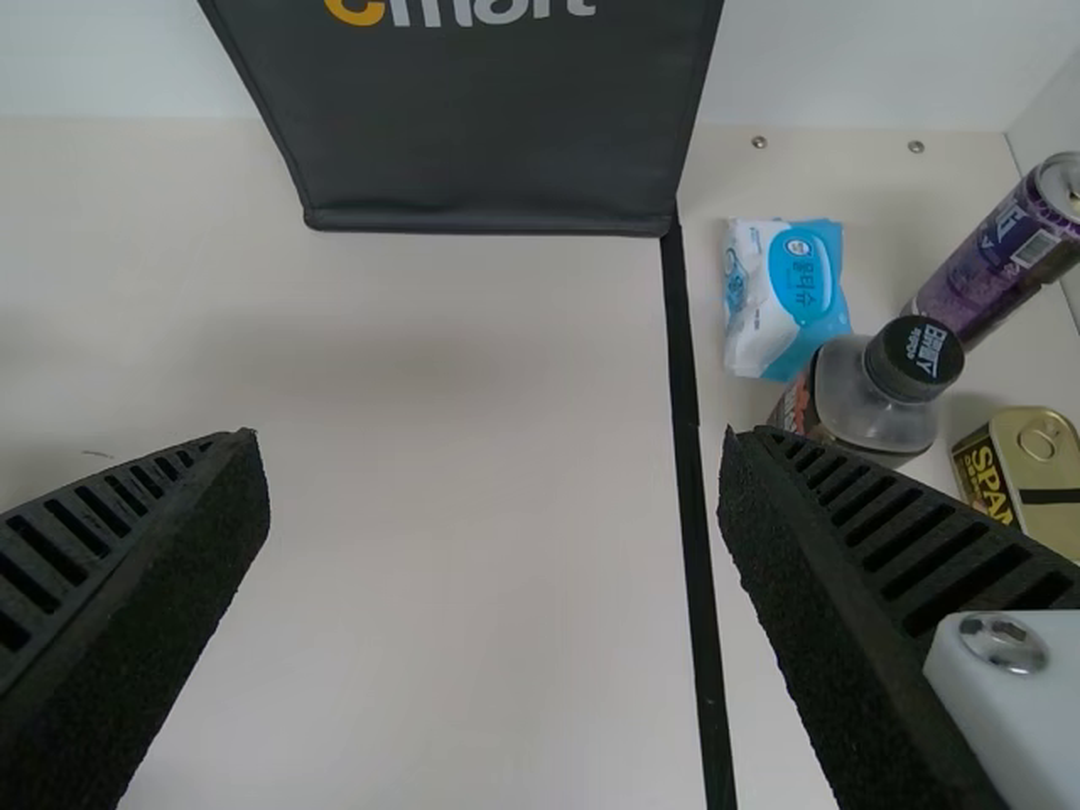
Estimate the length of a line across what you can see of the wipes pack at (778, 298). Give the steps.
Actual size ≈ 8.7 cm
Endpoints: (723, 300), (845, 297)
Size in pixels = √((845 - 723)² + (300 - 297)²) = 122 px
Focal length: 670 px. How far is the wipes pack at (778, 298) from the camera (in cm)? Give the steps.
Distance from the camera = focal length · actual size / size in pixels = 670 · 8.7 / 122 = 47.8 cm
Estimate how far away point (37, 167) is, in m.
0.571
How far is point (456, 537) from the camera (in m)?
0.438
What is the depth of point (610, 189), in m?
0.512
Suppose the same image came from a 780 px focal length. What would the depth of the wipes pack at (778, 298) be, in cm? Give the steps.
Distance from the camera = focal length · actual size / size in pixels = 780 · 8.7 / 122 = 55.6 cm
